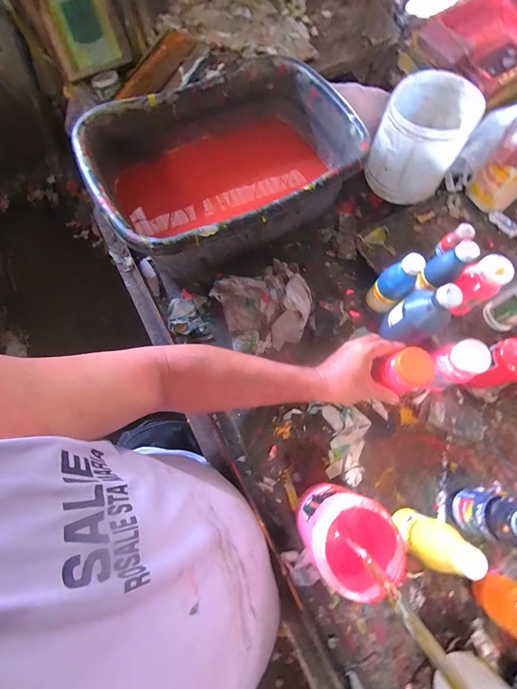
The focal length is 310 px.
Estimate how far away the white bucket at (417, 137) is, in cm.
61.4
